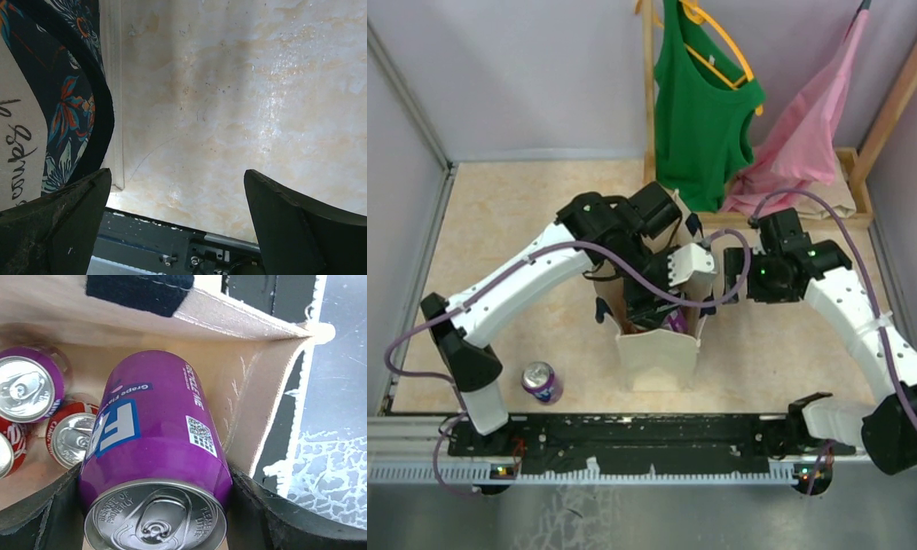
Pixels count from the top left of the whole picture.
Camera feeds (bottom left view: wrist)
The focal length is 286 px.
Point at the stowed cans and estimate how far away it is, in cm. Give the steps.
Location: (21, 390)
Edges: (23, 346), (23, 423)
Span in the image = 423 - 346 = 77 px
True span ≈ 6.3 cm
Depth = focal length × true span / span in the image = 286 × 6.3 / 77 = 23.4 cm
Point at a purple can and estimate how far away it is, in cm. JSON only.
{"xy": [152, 449], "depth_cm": 10.0}
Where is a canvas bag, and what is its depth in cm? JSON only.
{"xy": [262, 405], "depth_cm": 13.2}
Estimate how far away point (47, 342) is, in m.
0.31
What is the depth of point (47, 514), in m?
0.09
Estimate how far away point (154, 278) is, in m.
0.10
